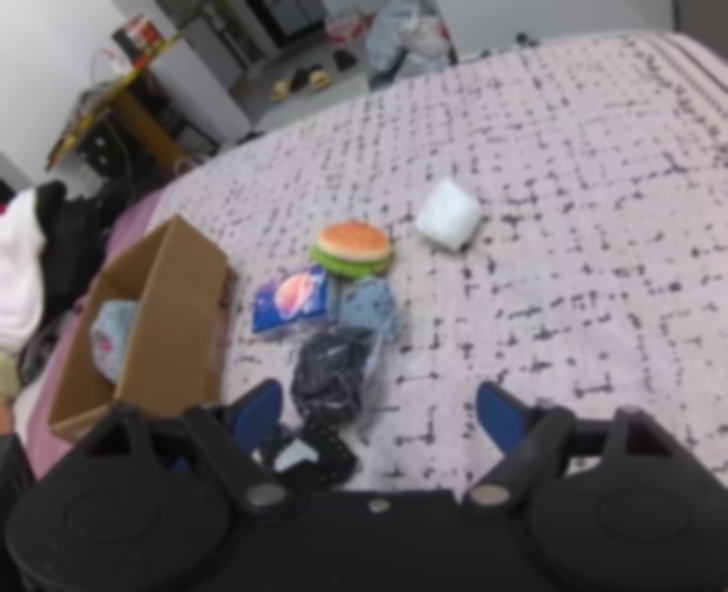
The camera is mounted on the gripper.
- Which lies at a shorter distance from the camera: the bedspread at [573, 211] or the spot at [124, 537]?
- The spot at [124, 537]
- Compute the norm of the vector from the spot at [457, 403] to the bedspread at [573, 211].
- 16.2 cm
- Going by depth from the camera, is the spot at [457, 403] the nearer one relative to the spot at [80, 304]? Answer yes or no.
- Yes
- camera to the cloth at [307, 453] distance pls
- 21.2 cm
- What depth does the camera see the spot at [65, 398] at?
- 27.5 cm
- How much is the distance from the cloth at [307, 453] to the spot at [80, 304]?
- 65.0 cm
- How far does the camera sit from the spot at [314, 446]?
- 21.6 cm
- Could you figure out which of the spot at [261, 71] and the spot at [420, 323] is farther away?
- The spot at [261, 71]
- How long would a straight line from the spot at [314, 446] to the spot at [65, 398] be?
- 26.7 cm
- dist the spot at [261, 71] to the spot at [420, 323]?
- 302.7 cm
